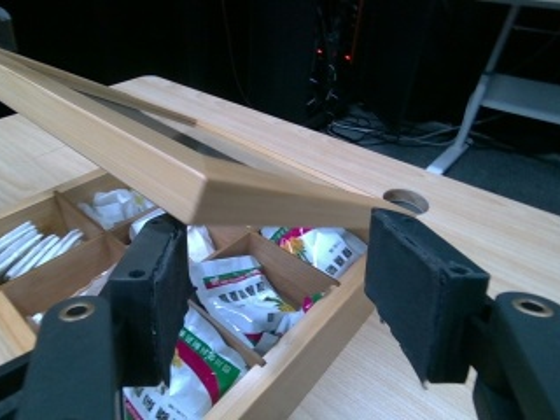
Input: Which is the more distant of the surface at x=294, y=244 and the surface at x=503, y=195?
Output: the surface at x=503, y=195
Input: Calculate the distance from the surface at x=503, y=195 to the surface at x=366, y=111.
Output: 3 ft
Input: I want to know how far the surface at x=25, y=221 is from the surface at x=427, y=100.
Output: 7 ft
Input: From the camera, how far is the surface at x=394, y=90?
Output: 6 ft
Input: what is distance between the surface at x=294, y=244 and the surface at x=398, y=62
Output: 6 ft
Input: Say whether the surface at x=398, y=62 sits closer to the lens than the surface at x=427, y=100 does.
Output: yes
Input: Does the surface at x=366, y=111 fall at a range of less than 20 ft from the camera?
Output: yes
